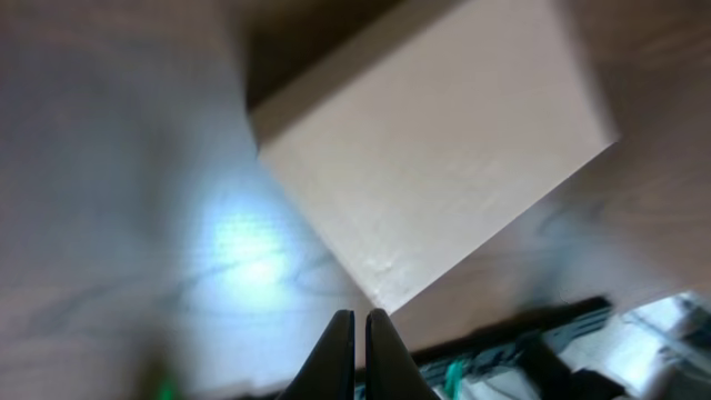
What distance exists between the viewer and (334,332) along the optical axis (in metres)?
0.08

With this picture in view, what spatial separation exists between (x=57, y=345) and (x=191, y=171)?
190 mm

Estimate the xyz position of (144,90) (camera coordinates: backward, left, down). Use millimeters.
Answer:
(-248, 147, -76)

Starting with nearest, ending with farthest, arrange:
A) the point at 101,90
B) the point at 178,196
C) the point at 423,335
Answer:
the point at 101,90
the point at 178,196
the point at 423,335

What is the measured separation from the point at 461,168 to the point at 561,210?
32.4cm

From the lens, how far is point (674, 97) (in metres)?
0.48

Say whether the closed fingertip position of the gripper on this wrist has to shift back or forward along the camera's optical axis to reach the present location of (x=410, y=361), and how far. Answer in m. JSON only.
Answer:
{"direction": "back", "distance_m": 0.029}

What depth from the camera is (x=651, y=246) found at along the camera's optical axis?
2.093ft

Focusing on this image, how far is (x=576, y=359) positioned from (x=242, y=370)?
623 millimetres

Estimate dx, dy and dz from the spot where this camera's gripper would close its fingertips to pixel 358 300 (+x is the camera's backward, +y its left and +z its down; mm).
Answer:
(-318, -2, 81)

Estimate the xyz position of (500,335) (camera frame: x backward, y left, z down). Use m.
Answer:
(-0.547, -0.218, 0.206)

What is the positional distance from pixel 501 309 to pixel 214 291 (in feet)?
1.34

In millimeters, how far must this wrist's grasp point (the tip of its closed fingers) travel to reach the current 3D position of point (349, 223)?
127

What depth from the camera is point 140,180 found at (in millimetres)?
271

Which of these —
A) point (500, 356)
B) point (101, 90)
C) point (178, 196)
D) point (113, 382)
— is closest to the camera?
point (101, 90)

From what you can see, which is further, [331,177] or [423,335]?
[423,335]

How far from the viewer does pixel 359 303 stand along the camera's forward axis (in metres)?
0.42

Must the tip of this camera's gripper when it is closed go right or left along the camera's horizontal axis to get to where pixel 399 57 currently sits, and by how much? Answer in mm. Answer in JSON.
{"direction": "right", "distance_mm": 24}

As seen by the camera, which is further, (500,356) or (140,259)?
(500,356)

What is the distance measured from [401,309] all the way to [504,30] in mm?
334

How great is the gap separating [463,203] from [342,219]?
91 mm

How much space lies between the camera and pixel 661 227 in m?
0.62

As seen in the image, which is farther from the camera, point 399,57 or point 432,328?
point 432,328

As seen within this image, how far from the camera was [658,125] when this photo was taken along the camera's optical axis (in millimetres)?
489

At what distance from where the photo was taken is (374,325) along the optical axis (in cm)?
8.1

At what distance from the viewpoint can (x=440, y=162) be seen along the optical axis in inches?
9.16

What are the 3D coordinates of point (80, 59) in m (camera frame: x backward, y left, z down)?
(-0.227, 0.176, -0.090)
